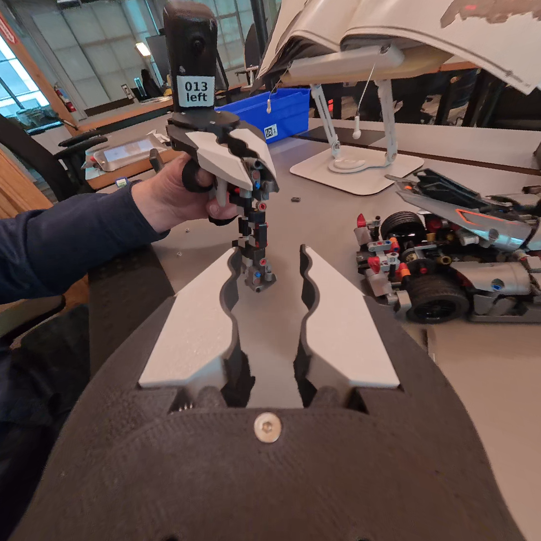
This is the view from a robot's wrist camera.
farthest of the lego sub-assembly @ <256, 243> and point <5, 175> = Point <5, 175>.
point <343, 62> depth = 316 millimeters.
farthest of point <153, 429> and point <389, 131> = Point <389, 131>.
